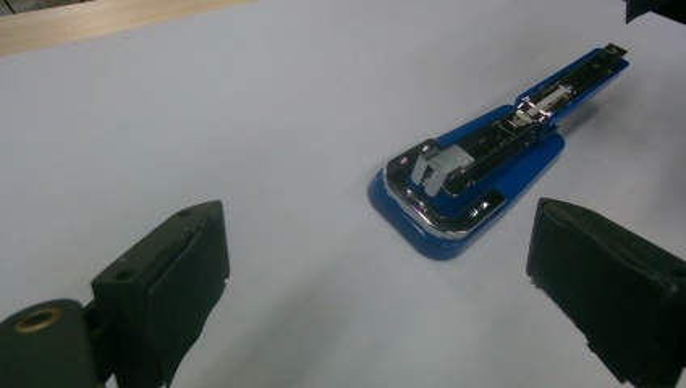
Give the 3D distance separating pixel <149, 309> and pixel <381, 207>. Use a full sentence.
The straight-line distance between pixel <149, 309> and pixel <381, 207> is 5.1 inches.
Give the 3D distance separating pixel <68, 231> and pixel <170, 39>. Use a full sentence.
The straight-line distance between pixel <68, 231> and pixel <170, 39> is 6.4 inches.
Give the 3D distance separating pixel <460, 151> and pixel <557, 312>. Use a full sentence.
The straight-line distance between pixel <460, 151> and pixel <557, 312> is 3.4 inches.
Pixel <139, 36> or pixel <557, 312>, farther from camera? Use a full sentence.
Between pixel <557, 312> and pixel <139, 36>, the one that lies farther from the camera is pixel <139, 36>.
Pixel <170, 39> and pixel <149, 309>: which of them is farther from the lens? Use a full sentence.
Between pixel <170, 39> and pixel <149, 309>, the greater distance from the camera belongs to pixel <170, 39>.
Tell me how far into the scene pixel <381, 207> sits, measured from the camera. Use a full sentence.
The distance between the lens and pixel <381, 207> is 7.0 inches.
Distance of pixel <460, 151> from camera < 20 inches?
Yes
